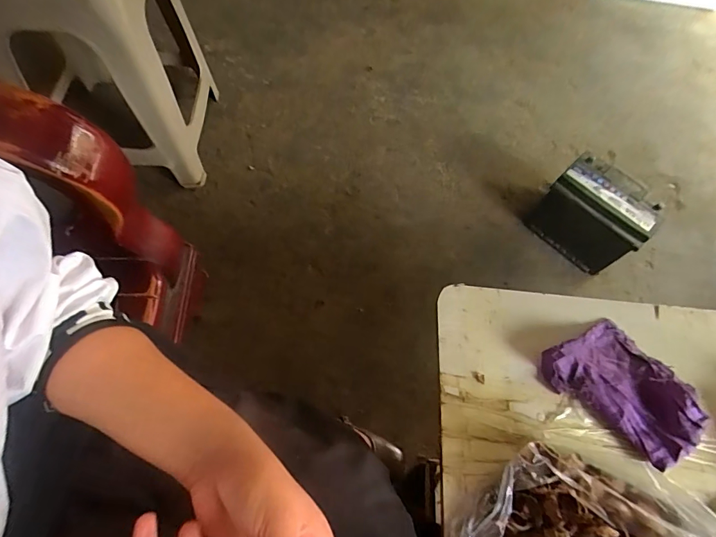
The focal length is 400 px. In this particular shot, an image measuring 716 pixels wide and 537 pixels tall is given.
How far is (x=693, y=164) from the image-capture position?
1.137m

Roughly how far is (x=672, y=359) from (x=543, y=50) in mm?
1044

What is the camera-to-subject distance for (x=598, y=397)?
42.2 centimetres

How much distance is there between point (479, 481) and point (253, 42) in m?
1.499

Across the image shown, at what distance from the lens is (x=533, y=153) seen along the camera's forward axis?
1.120 meters

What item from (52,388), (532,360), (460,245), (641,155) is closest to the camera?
(52,388)

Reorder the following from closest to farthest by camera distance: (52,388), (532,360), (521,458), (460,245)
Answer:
(52,388) → (521,458) → (532,360) → (460,245)

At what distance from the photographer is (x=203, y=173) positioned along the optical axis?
3.457ft

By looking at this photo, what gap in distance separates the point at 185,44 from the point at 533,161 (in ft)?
3.294

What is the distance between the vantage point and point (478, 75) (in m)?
1.193

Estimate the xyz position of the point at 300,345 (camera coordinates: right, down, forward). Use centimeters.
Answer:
(-12.8, 16.9, 88.4)

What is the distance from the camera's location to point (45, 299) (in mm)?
287

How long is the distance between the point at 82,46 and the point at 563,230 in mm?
1345

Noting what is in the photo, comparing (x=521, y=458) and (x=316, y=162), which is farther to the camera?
(x=316, y=162)

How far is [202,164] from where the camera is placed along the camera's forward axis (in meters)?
1.051

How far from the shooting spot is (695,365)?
0.467m

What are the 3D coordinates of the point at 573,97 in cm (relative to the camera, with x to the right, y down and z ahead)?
(63.3, -50.4, 117.9)

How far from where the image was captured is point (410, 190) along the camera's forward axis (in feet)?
3.514

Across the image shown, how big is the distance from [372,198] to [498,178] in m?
0.345

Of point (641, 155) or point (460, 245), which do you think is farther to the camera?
point (641, 155)

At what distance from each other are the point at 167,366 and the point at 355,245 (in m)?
0.737

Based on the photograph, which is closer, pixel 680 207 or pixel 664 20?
pixel 680 207

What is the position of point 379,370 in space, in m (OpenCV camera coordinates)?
(0.046, 0.224, 0.875)
